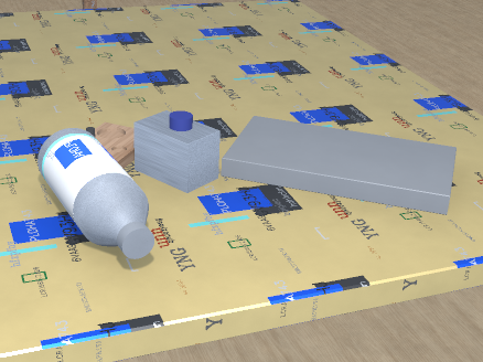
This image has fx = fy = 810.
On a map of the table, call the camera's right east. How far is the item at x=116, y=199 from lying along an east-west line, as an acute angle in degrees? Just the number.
62
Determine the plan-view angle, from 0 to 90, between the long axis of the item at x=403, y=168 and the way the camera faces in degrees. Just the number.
75
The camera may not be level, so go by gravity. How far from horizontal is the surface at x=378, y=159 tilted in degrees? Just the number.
0
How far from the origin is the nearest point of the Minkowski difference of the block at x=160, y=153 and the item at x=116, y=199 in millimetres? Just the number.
44
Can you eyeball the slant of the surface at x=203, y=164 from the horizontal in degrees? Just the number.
90
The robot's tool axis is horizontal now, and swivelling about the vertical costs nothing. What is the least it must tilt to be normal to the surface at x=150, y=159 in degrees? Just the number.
0
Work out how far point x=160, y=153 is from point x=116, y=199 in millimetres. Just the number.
155
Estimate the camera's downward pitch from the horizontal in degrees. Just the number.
27
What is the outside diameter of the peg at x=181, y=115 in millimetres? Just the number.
25
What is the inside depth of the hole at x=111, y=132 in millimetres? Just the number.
6
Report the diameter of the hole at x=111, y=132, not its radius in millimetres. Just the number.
33
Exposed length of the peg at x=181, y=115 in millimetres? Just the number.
13
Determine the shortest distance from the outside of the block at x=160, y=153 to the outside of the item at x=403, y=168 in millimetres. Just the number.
5
